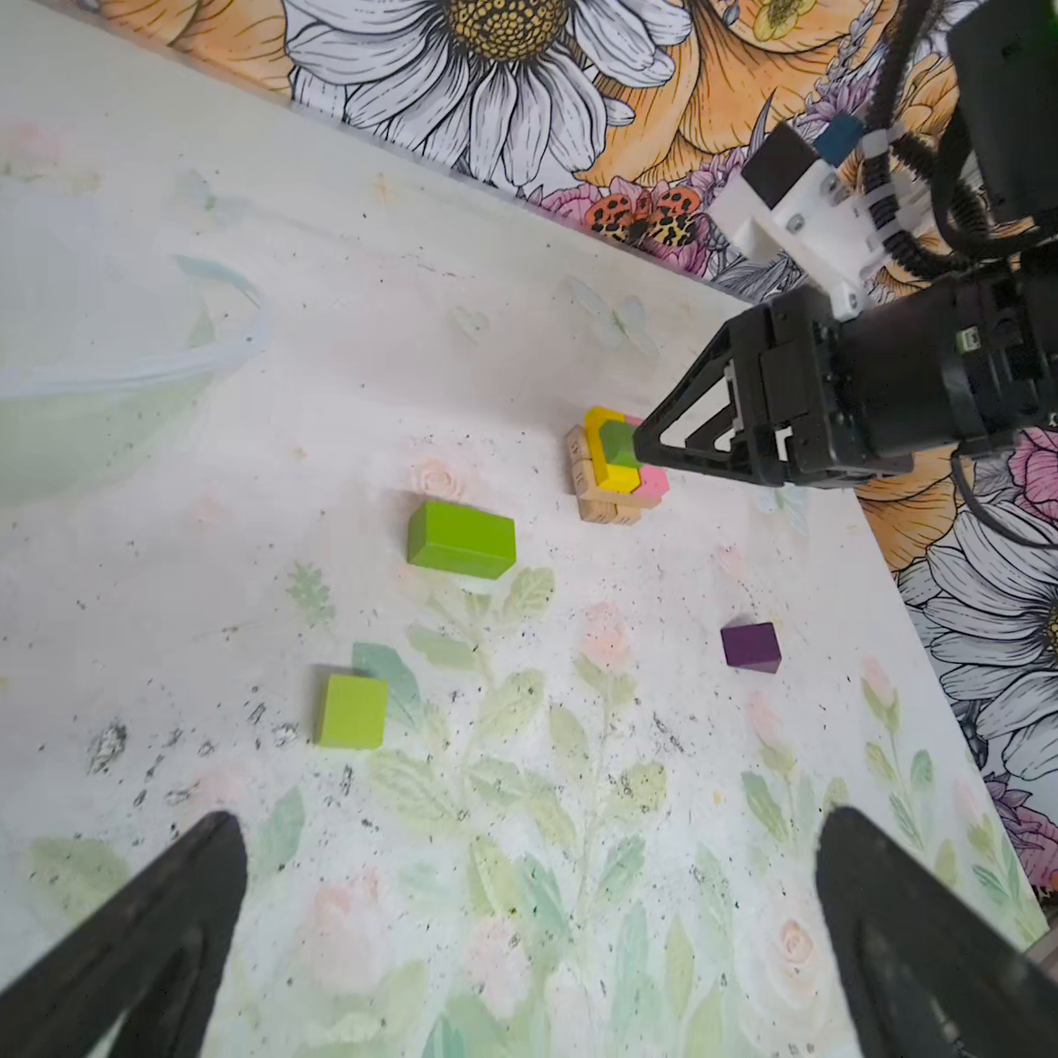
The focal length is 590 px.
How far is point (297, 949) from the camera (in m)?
0.25
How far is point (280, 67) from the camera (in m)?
0.50
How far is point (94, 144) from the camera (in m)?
0.37
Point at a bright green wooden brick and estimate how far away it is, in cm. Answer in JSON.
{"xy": [459, 541], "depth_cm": 35.2}
